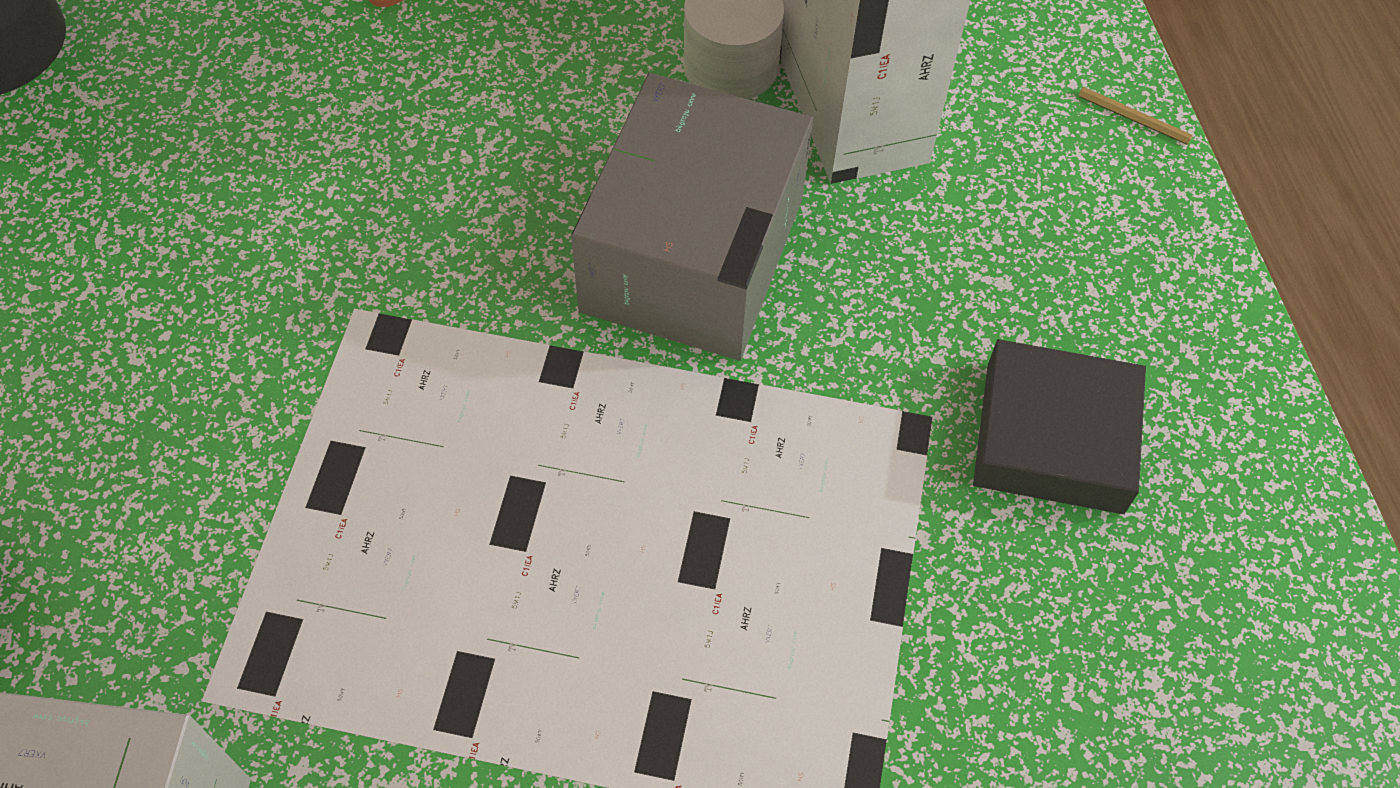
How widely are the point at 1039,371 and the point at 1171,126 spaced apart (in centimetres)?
19.8

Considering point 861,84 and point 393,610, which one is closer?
point 393,610

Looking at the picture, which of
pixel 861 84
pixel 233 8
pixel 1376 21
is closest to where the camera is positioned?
pixel 861 84

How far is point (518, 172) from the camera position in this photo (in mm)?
778

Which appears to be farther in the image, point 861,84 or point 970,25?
point 970,25

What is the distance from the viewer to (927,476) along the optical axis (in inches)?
27.22

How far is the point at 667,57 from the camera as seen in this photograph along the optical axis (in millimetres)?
821

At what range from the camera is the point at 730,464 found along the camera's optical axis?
2.271ft

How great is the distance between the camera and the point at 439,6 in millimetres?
837

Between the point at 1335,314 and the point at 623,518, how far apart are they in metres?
1.26

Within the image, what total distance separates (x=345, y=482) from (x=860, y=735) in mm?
268

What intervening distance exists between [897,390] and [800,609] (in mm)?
127

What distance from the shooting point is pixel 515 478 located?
2.252 feet

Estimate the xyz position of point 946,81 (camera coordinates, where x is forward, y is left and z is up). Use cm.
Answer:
(72.8, -12.5, 15.8)

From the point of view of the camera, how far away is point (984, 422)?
68.9 cm

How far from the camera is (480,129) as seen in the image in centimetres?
79.2

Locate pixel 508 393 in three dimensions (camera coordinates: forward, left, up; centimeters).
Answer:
(70.9, 9.5, 0.0)
